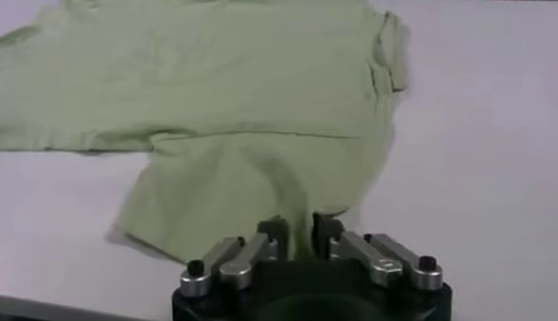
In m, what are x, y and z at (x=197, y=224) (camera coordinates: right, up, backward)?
(-0.060, -0.047, -0.263)

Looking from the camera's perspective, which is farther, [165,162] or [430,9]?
[430,9]

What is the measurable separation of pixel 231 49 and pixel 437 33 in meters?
0.283

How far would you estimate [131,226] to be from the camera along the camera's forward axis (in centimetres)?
26.3

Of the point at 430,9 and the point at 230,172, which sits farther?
the point at 430,9

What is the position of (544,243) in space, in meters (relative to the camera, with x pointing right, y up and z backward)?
(0.180, -0.056, -0.232)

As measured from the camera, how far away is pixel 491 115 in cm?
33.3

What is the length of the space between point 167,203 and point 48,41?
407 millimetres

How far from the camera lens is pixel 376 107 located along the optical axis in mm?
355

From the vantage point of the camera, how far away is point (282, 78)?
408 mm

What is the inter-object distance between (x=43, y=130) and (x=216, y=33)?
0.255 meters

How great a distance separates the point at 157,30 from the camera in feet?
1.708

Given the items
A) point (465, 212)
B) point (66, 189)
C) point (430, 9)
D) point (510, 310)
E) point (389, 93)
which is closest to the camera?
point (510, 310)

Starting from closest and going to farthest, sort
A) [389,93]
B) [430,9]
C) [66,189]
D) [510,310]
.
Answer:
[510,310]
[66,189]
[389,93]
[430,9]

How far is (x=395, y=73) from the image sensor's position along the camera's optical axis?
0.394m

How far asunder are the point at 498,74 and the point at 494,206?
0.203m

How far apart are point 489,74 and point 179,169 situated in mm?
350

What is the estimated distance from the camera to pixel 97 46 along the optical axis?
19.42 inches

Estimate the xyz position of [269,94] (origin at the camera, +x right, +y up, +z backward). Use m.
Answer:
(-0.009, 0.072, -0.382)

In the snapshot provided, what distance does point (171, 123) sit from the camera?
1.143 feet

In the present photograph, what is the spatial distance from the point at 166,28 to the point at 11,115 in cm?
23.9

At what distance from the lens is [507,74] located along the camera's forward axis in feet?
1.262

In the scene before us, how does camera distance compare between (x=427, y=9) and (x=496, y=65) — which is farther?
(x=427, y=9)
